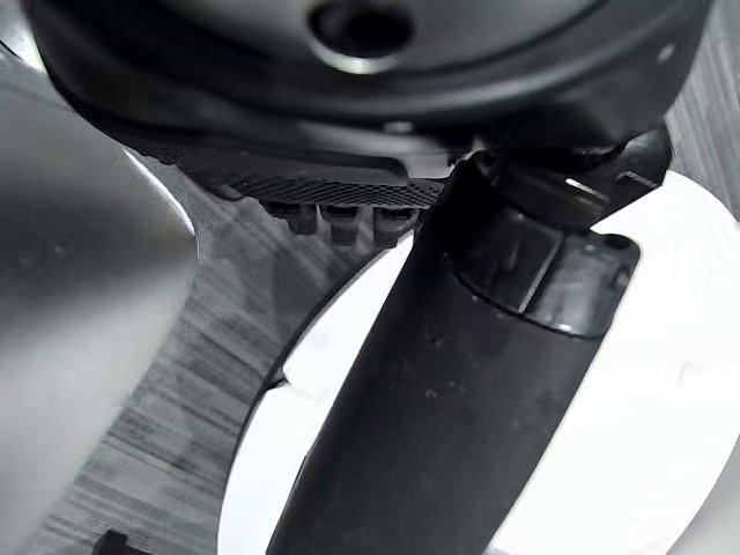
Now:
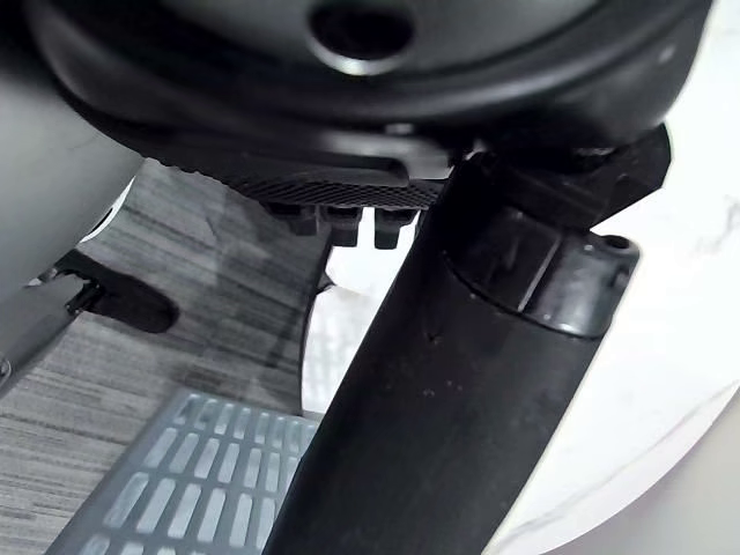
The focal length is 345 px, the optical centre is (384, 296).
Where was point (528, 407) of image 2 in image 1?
on the gripper
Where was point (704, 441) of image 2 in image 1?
out of view
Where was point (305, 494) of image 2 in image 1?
on the gripper
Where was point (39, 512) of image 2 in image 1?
out of view
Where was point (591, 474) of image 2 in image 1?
out of view
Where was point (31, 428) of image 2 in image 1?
out of view
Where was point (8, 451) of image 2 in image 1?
out of view
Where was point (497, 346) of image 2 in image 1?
on the gripper
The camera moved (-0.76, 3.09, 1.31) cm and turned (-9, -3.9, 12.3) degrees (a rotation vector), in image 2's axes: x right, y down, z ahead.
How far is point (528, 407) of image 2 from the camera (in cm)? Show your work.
Same point in image 1: it moves with the camera, so can't triangulate
Depth ≈ 5.4 cm
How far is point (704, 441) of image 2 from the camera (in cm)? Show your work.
Same point in image 1: out of view, so can't triangulate
Depth ≈ 62.7 cm
